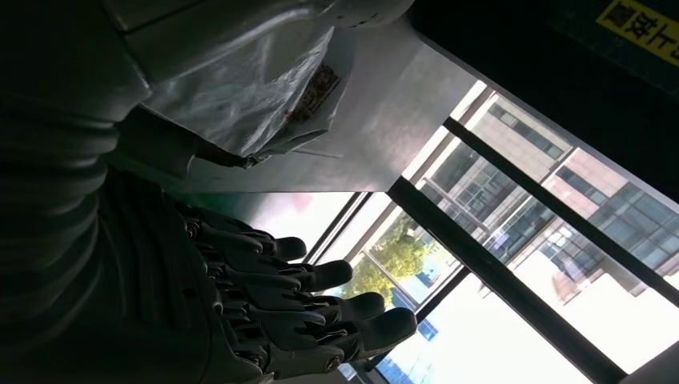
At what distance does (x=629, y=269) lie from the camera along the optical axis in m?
2.240

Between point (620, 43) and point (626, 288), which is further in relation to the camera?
point (626, 288)

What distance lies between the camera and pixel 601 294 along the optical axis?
7.564 ft

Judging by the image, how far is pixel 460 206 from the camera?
277.0 cm

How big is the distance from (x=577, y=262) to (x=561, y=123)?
8.694 ft

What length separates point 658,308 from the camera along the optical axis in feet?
7.096

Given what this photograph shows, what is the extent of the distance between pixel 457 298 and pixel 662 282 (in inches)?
49.94

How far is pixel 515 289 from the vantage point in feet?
8.200

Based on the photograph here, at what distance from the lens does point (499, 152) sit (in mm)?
2677

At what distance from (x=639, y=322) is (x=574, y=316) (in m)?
0.345

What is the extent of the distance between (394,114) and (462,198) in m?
2.450

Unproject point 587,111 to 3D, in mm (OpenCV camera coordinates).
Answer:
(184, -63, 253)

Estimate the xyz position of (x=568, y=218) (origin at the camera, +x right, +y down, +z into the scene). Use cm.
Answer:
(162.4, 16.0, 241.7)

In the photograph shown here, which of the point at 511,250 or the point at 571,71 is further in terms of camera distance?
the point at 511,250

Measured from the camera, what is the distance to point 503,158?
2.661 meters

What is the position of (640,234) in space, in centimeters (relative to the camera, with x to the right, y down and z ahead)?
(197.7, 24.9, 224.1)

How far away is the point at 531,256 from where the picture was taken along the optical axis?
2.518m

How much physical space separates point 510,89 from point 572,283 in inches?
105.39

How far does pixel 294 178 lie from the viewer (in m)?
0.416

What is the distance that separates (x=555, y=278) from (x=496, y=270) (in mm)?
387

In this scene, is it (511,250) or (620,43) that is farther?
(511,250)
